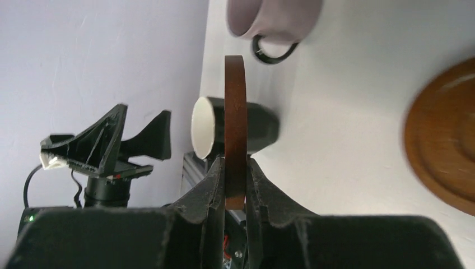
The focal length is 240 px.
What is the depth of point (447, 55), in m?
0.18
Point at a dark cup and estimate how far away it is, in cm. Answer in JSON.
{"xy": [208, 109], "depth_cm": 30.0}
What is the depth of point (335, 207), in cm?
27.0
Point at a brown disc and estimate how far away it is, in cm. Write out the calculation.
Position in the image: (234, 75)
Edges: (236, 56), (236, 209)
Span in the image = 209 - 56 = 153 px
Real span ~ 8.2 cm
Depth = focal length * real span / span in the image = 240 * 8.2 / 153 = 12.9 cm
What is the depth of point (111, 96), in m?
0.61
